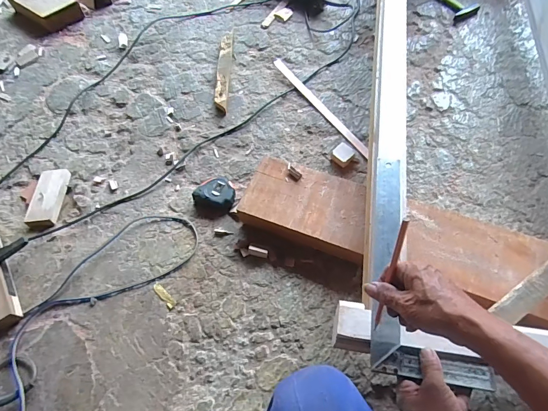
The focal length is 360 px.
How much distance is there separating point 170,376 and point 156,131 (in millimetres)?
587

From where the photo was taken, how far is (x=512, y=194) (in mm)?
777

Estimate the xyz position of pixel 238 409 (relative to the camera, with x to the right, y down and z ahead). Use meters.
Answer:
(-0.060, 0.349, 0.610)

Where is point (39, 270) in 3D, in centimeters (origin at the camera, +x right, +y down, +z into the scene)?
(-48.8, 13.5, 74.3)

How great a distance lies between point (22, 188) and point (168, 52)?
0.546 metres

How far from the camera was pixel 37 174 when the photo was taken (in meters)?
0.871

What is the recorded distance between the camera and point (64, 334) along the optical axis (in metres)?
0.682

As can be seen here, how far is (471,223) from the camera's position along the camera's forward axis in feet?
2.254

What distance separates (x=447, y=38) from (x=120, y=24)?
0.998 meters

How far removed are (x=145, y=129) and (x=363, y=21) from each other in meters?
0.715

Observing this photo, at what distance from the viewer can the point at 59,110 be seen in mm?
973

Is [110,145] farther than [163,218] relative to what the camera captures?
Yes

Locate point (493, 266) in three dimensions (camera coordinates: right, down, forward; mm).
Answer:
(398, 111, 645)

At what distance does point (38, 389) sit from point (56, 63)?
0.898 metres

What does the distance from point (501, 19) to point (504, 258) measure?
79.1 cm

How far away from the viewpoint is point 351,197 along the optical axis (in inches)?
28.95

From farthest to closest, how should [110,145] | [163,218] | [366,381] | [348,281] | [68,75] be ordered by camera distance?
[68,75]
[110,145]
[163,218]
[348,281]
[366,381]

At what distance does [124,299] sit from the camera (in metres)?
0.711

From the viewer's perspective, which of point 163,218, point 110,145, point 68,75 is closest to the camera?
point 163,218

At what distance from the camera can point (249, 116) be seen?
3.049 ft

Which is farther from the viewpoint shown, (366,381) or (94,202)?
(94,202)

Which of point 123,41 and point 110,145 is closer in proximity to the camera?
point 110,145

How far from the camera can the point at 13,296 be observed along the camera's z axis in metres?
0.698
